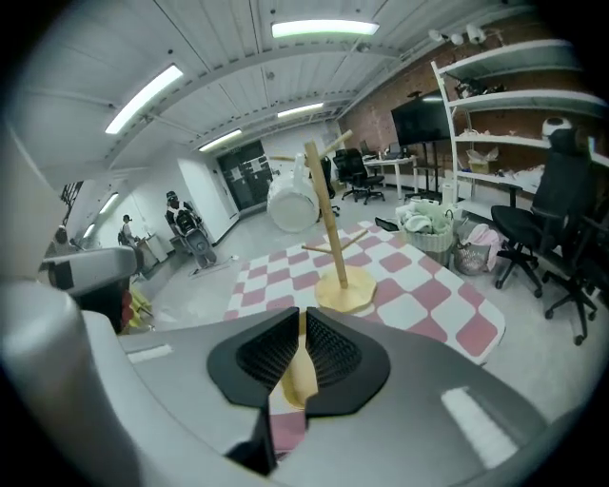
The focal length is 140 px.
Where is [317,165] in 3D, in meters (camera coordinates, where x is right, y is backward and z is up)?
(0.022, -0.224, 0.125)

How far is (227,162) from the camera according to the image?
465.6cm

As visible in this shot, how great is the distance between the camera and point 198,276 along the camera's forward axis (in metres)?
2.29

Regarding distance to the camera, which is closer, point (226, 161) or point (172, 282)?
point (172, 282)

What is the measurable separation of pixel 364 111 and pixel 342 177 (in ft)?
6.97

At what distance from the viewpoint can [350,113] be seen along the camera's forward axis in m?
3.56

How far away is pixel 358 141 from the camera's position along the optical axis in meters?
3.88

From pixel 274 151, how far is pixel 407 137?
4.24 meters

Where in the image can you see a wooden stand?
(301, 378)

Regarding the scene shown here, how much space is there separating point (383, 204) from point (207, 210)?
4340 millimetres

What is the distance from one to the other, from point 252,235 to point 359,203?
8.300 feet

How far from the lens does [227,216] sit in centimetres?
461.2

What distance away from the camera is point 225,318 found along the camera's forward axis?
0.37 metres

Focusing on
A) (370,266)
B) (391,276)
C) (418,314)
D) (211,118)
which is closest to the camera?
(418,314)

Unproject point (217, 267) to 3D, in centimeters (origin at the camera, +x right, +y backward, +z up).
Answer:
(-159.3, -237.6, -52.2)

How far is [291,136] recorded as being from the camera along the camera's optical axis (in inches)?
178.13

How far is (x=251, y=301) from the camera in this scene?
0.41 meters

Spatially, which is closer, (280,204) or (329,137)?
(280,204)
